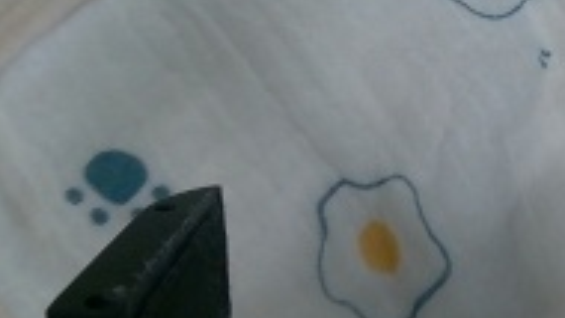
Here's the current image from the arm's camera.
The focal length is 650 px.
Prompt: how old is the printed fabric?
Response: Can't tell its age from the photo.

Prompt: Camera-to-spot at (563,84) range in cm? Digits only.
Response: 12.7

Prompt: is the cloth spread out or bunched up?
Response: It's spread out, with only slight wrinkles.

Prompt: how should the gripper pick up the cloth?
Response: pinch a fold gently, avoid snagging

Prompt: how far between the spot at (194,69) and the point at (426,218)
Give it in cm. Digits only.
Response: 5.7

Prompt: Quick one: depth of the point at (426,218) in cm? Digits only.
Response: 13.0

